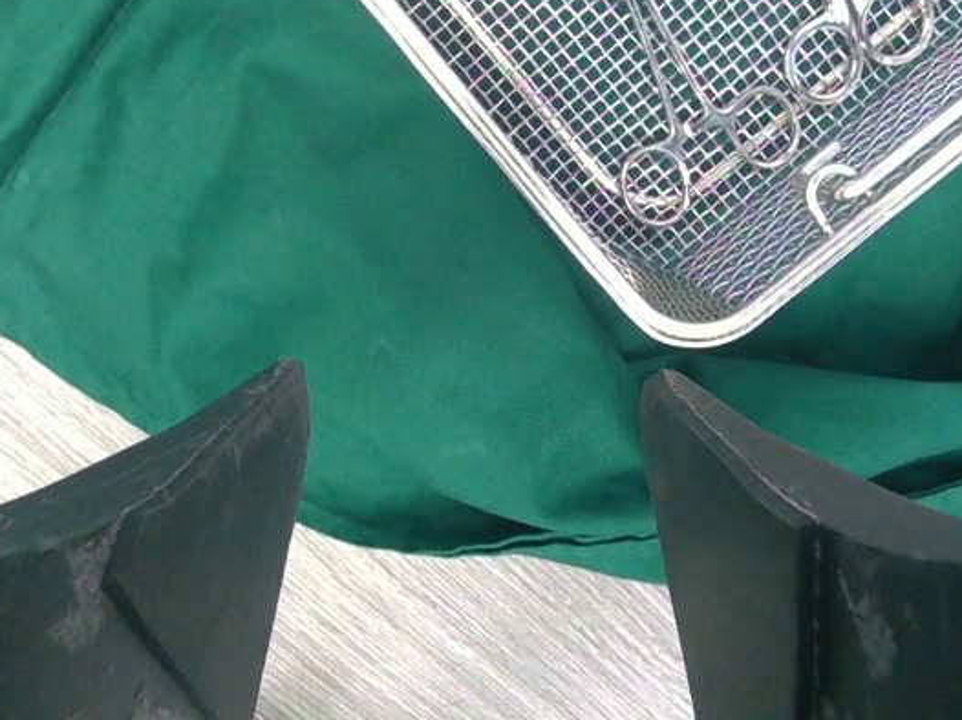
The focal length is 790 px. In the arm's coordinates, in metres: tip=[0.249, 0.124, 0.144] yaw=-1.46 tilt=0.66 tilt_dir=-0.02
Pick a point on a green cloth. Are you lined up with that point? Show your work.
Green cloth: at (63, 70)
Going straight down, the gripper lands at: (446, 282)
Gap right in the image ≈ -0.118 m
Gap up in the image ≈ 0.064 m
Image right, in the arm's axes = (cos(yaw), sin(yaw)) = (cos(-1.46), sin(-1.46)) = (0.111, -0.994)
Image up, in the arm's axes = (-sin(yaw), cos(yaw)) = (0.994, 0.111)
Move = gap right · image right + gap up · image up = -0.118 · (0.111, -0.994) + 0.064 · (0.994, 0.111) = (0.051, 0.124) m
Target = tip + move = (0.249, 0.124) + (0.051, 0.124) = (0.300, 0.248) m
Distance to move = √(0.051² + 0.124²) = 0.134 m
Lined up (within 0.02 m)? 0.134 ≥ 0.02, so no
